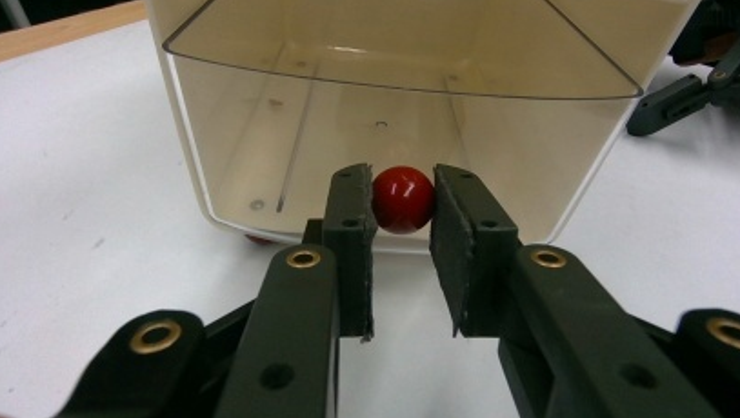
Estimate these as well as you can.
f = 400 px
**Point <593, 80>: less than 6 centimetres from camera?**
No.

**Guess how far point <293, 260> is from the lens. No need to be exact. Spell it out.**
Seven centimetres.

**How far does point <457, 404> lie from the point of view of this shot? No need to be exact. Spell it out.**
Twelve centimetres.

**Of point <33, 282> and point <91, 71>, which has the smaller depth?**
Point <33, 282>.

